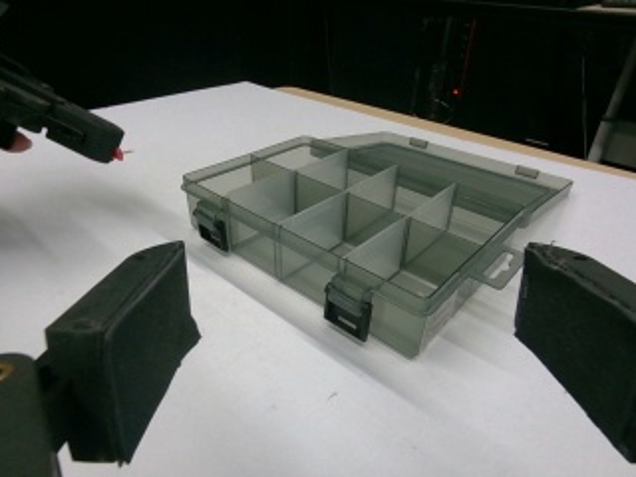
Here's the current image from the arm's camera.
Given pixel 507,159 and pixel 110,438, return the one farther from the camera.
[A] pixel 110,438
[B] pixel 507,159
B
Given pixel 146,106 and pixel 82,406, return the one farther from the camera.
[A] pixel 82,406
[B] pixel 146,106
B
Given pixel 92,434 and pixel 283,225, return the one farther from the camera.
[A] pixel 92,434
[B] pixel 283,225
B
the depth at pixel 623,88?
[A] 141.9 cm
[B] 79.5 cm
A
how far away is pixel 507,159 from pixel 146,106
[A] 22.6 cm
[B] 49.0 cm
B
